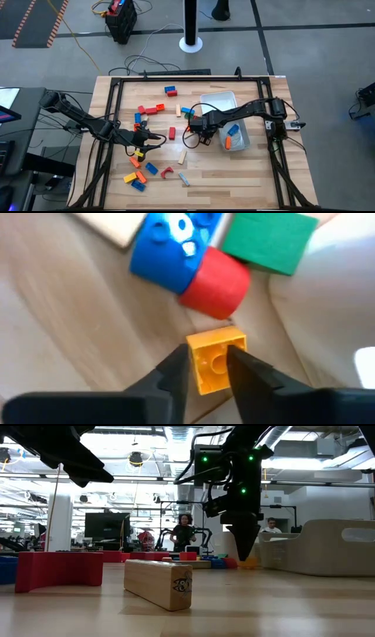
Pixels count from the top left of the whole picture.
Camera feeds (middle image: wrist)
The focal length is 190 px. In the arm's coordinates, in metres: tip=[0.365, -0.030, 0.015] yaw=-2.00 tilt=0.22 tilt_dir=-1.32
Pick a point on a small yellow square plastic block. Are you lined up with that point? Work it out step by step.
Small yellow square plastic block: at (214, 358)
Going straight down, the gripper lands at: (207, 350)
Offset right in the picture ≈ 0.003 m
Offset up in the picture ≈ -0.005 m
Picture right, in the arm's axes = (cos(yaw), sin(yaw)) = (cos(-2.00), sin(-2.00)) = (-0.416, -0.909)
Picture up, in the arm's axes = (-sin(yaw), cos(yaw)) = (0.909, -0.416)
Move = offset right · picture right + offset up · picture up = 0.003 · (-0.416, -0.909) + (-0.005) · (0.909, -0.416) = (-0.006, -0.001) m
New position = tip + move = (0.365, -0.030) + (-0.006, -0.001) = (0.359, -0.031) m
Length of the move = √((-0.006)² + (-0.001)²) = 0.006 m
Lined up (within 0.02 m)? 0.006 < 0.02, so yes
